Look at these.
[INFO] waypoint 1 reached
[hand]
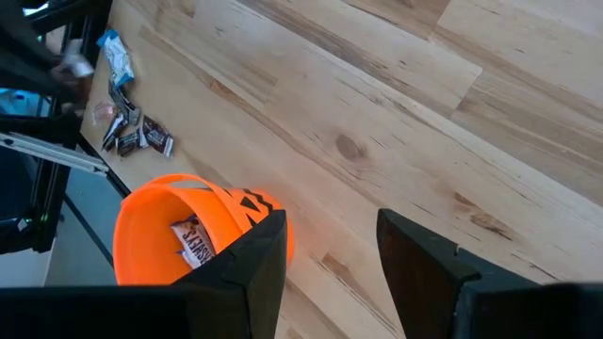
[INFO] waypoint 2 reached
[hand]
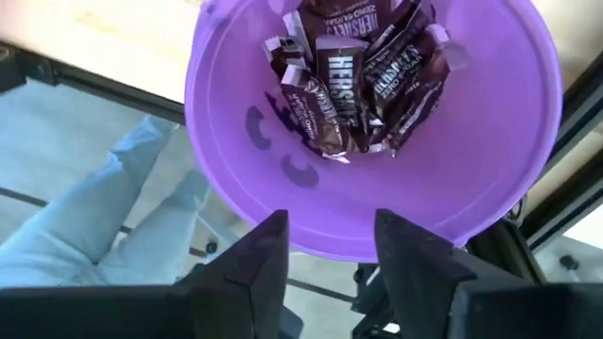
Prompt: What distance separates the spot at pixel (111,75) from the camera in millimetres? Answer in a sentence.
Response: Seen from the camera, the spot at pixel (111,75) lies at a depth of 255mm.

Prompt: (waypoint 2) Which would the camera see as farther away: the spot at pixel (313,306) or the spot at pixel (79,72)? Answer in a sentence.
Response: Between the spot at pixel (313,306) and the spot at pixel (79,72), the object deeper in the scene is the spot at pixel (313,306).

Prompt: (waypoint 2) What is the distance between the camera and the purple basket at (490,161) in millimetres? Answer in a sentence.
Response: The z-distance from the camera to the purple basket at (490,161) is 140mm.

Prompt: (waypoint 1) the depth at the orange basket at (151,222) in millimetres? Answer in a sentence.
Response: The orange basket at (151,222) appears at a camera distance of 299mm.

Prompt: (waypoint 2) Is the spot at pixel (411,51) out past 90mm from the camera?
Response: Yes

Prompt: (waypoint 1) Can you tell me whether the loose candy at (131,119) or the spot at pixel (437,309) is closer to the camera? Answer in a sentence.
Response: Of the loose candy at (131,119) and the spot at pixel (437,309), the camera is closer to the spot at pixel (437,309).

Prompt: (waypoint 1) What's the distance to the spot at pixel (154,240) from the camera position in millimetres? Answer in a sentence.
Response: The scene depth at the spot at pixel (154,240) is 309mm.

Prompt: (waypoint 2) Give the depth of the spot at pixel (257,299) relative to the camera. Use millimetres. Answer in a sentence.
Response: Measured from the camera, the spot at pixel (257,299) is 63mm away.

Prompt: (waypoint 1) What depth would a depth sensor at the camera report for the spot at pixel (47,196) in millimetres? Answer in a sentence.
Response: The camera sees the spot at pixel (47,196) at a depth of 581mm.

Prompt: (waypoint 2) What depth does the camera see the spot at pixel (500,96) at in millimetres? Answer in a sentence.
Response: From the lens, the spot at pixel (500,96) is about 129mm away.

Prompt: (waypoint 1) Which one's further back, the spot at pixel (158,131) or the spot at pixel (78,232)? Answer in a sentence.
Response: Of the spot at pixel (158,131) and the spot at pixel (78,232), the one farther from the camera is the spot at pixel (78,232).

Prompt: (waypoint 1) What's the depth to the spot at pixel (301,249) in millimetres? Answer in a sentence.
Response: The spot at pixel (301,249) lies at roughly 320mm from the camera.

